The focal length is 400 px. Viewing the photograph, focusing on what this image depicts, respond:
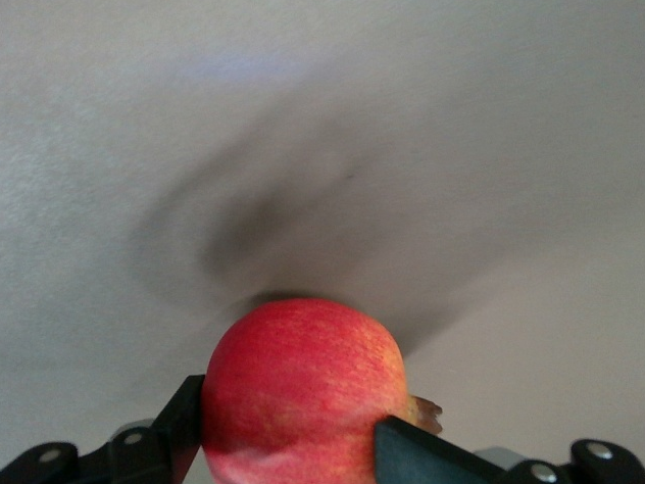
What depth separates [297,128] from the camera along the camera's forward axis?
0.137 m

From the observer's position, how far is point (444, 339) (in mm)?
190

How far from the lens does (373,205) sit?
0.153 m

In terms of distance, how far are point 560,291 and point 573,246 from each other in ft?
0.079

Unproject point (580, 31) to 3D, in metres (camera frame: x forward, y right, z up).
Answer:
(0.133, 0.088, 0.072)

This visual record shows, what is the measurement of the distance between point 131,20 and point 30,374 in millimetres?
150

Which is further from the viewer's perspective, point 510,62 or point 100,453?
point 510,62

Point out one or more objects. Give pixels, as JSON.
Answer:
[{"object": "small crown", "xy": [427, 414]}]

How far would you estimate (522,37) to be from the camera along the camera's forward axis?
0.432 ft

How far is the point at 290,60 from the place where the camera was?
0.416 ft

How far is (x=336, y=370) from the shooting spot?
121mm

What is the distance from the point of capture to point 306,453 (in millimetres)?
112

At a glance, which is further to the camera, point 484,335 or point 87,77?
point 484,335

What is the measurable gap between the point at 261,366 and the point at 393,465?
0.158 ft

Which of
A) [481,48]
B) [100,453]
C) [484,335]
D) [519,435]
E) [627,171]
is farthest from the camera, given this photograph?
[519,435]

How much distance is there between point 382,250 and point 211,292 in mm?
72

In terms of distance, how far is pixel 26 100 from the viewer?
0.403 ft

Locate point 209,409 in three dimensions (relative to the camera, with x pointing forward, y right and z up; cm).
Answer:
(12.7, -3.7, -5.4)
